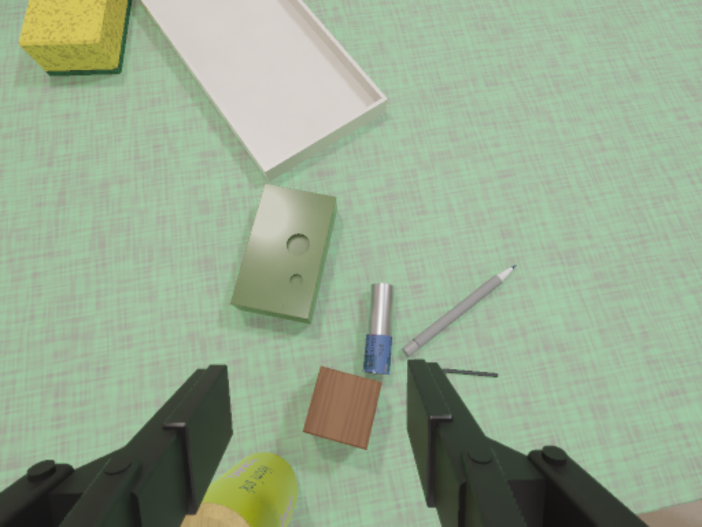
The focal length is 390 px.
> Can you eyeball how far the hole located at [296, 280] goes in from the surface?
0.4 centimetres
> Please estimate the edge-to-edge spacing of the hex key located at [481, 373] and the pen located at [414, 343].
2.3 centimetres
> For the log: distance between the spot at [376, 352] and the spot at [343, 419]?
5.7 centimetres
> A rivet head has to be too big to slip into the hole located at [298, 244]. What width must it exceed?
1.9 centimetres
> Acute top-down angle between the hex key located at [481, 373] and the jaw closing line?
6°
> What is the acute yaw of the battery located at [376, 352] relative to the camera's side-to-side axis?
84°
